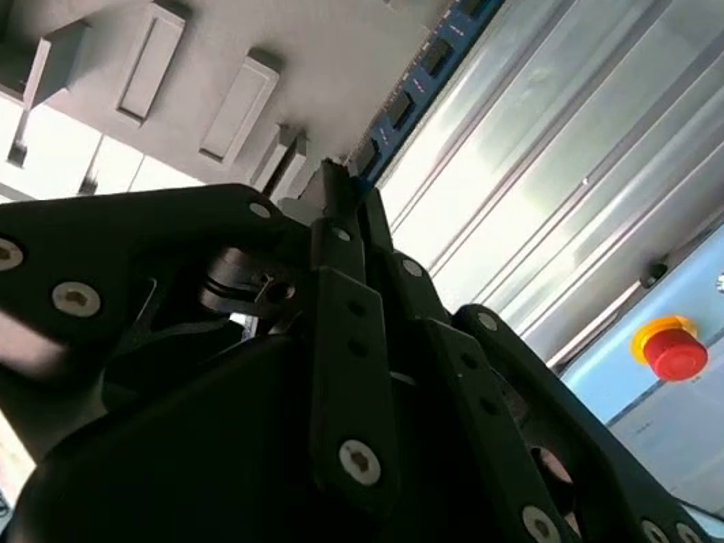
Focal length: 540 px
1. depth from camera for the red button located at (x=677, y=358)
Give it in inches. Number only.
11.6
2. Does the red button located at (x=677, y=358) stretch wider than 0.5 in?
yep
